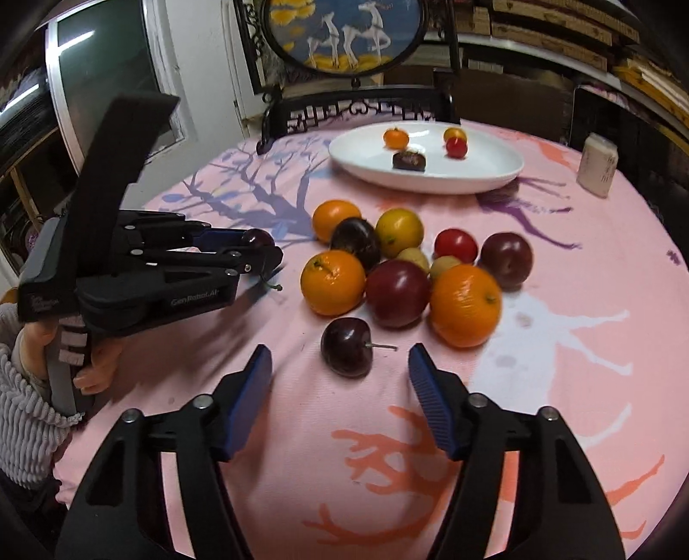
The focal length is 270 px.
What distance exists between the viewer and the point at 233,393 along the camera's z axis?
83 mm

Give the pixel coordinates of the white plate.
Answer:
(495,172)

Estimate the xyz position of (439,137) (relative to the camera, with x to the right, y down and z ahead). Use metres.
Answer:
(0.161, -0.236, 0.367)

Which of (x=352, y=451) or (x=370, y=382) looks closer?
(x=352, y=451)

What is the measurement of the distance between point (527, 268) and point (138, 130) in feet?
0.74

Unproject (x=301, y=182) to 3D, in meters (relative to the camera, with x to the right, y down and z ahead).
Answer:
(-0.050, -0.125, 0.315)

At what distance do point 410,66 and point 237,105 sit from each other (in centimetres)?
92.0

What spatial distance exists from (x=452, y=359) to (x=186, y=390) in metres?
0.17

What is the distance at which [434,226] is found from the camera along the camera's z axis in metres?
0.22

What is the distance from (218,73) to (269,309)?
4.787ft

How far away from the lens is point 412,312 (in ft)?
0.46

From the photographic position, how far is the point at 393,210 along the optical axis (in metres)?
0.19

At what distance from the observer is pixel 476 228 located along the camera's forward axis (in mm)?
215

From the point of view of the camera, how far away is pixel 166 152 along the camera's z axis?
970 millimetres

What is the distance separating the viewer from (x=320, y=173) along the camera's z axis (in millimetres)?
324

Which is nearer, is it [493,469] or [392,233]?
[493,469]

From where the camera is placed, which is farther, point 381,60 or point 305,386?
point 381,60

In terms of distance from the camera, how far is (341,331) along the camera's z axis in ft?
0.43
